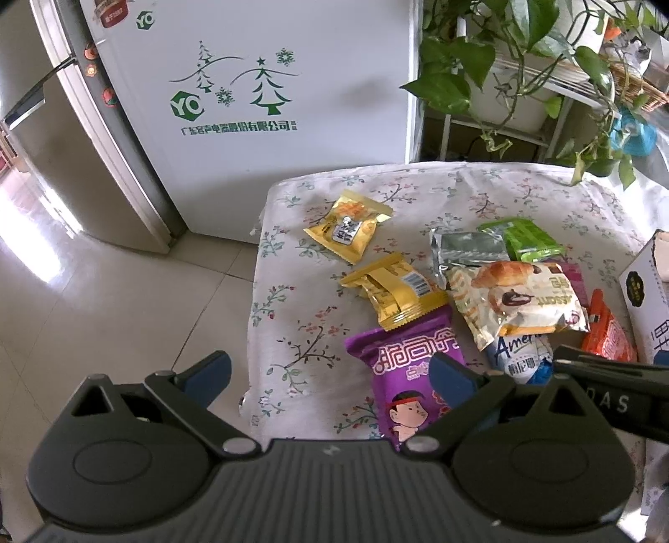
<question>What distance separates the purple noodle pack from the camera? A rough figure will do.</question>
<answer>About 20 cm.</answer>
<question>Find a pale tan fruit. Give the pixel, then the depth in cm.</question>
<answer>I don't see a pale tan fruit.</answer>
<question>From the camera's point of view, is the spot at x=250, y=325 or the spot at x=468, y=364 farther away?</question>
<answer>The spot at x=250, y=325.</answer>
